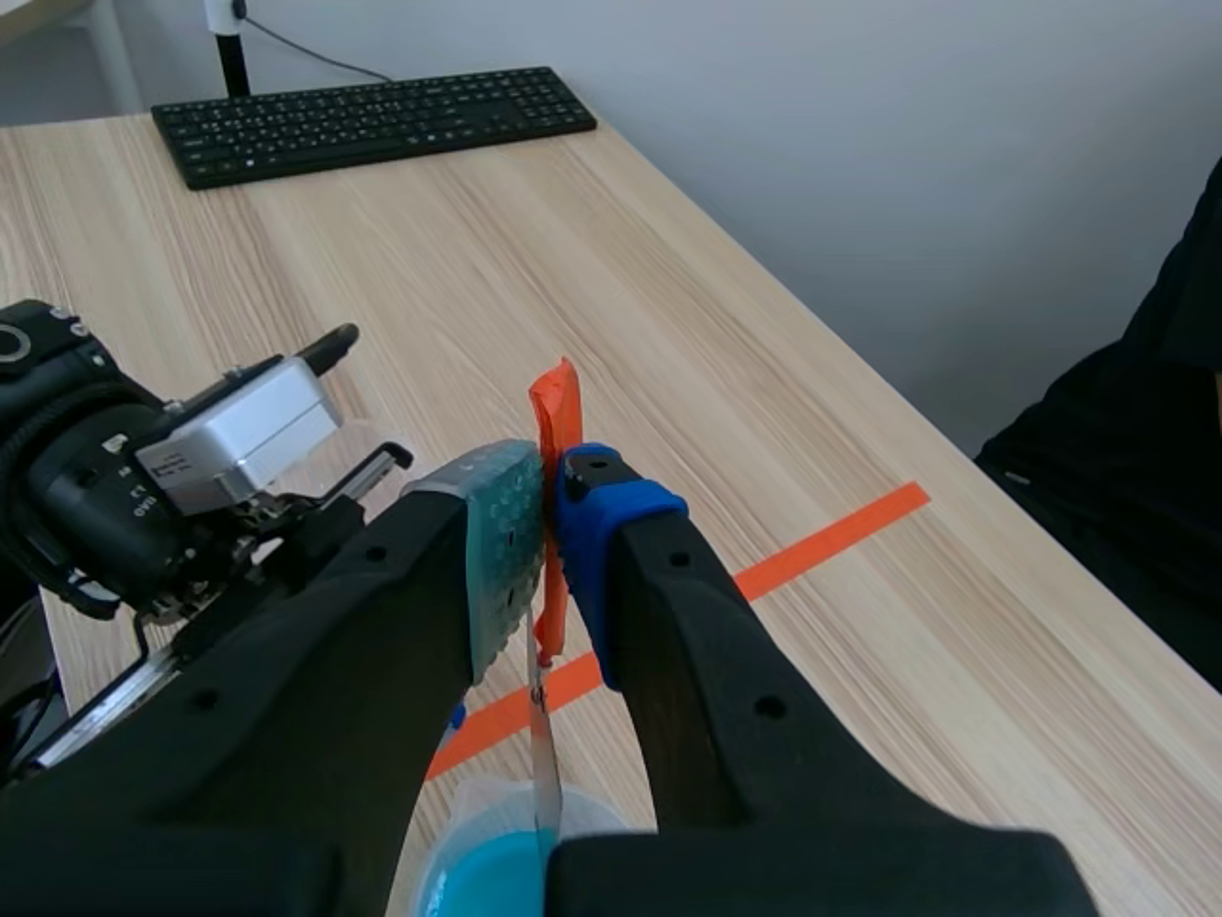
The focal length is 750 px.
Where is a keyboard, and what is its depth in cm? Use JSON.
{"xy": [373, 119], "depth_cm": 71.6}
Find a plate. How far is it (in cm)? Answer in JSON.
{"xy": [489, 879], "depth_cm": 32.6}
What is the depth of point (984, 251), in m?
0.936
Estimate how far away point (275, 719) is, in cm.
6.3
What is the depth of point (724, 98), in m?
0.851
